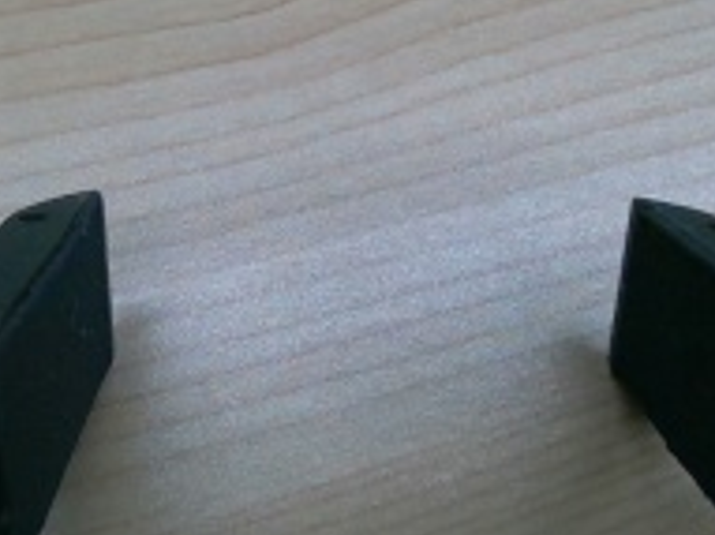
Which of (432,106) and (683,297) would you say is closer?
(683,297)

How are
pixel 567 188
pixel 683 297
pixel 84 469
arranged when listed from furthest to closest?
pixel 567 188
pixel 84 469
pixel 683 297

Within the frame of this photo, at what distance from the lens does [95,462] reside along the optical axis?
4.02 inches

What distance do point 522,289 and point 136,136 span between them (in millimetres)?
62

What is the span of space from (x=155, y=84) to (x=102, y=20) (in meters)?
0.02

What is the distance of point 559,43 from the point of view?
0.14 metres

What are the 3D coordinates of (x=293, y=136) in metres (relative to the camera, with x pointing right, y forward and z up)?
(-0.010, 0.125, 0.020)

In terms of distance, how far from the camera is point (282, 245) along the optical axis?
117 mm

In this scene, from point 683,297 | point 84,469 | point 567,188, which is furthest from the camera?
point 567,188

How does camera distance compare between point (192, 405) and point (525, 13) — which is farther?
point (525, 13)

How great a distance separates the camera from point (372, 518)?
103 millimetres

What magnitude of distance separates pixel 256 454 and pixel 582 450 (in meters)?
0.04

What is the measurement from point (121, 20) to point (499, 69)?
6.3 centimetres

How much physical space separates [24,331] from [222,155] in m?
0.06

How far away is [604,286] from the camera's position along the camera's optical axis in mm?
119

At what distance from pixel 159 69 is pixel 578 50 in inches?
2.73

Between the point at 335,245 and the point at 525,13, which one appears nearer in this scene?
the point at 335,245

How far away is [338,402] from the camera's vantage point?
10.8cm

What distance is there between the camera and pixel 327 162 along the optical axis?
0.12 m

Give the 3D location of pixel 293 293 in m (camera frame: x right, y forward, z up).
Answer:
(-0.009, 0.114, -0.003)

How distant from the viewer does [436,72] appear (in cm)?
13.2

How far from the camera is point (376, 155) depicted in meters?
0.12

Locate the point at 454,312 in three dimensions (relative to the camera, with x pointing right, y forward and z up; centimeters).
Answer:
(1.3, 11.5, -0.6)
